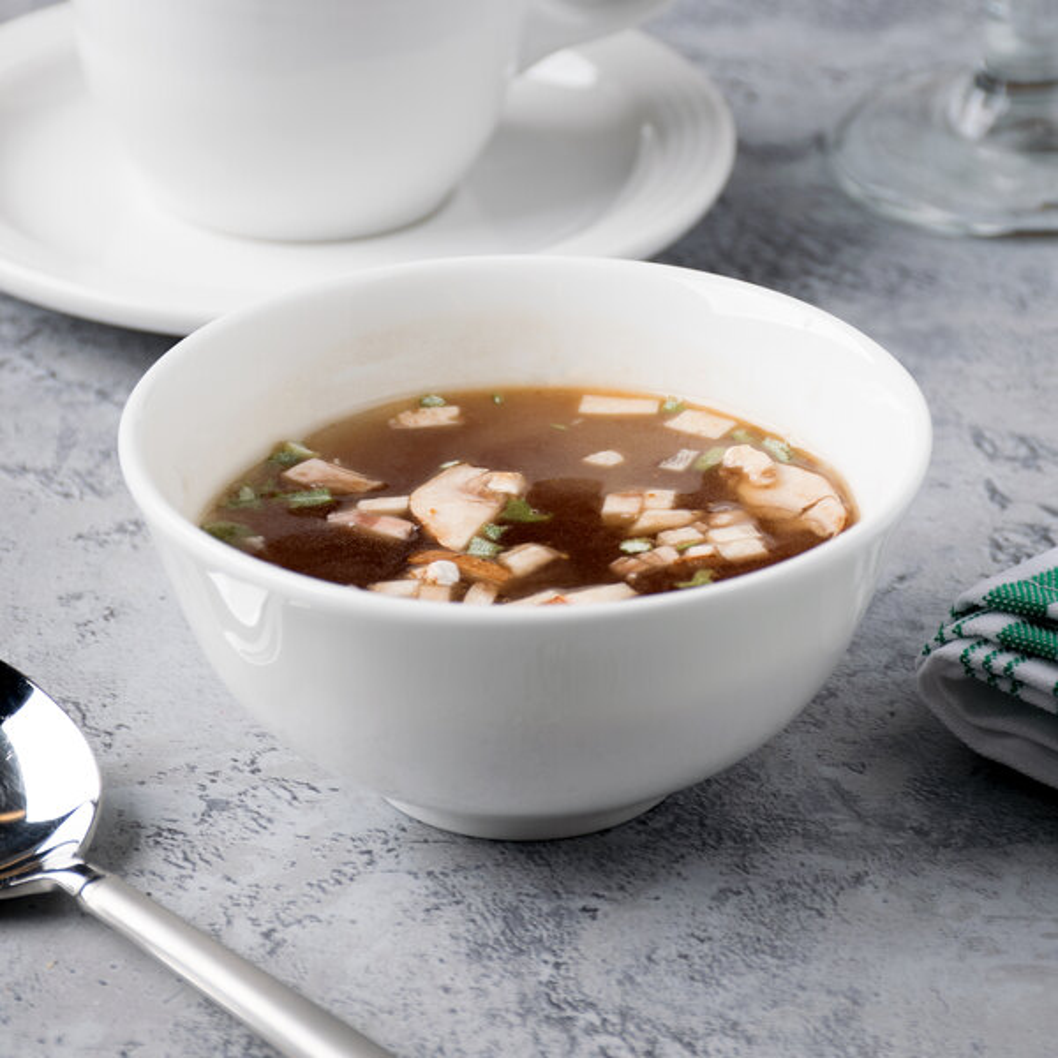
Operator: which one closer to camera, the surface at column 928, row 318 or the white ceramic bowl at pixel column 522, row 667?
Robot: white ceramic bowl at pixel column 522, row 667
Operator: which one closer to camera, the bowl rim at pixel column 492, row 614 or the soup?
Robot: bowl rim
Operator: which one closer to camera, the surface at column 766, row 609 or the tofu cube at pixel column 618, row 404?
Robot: surface at column 766, row 609
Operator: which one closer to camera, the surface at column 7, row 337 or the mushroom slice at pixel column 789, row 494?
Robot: mushroom slice at pixel column 789, row 494
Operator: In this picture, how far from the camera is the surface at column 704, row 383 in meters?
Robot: 0.446
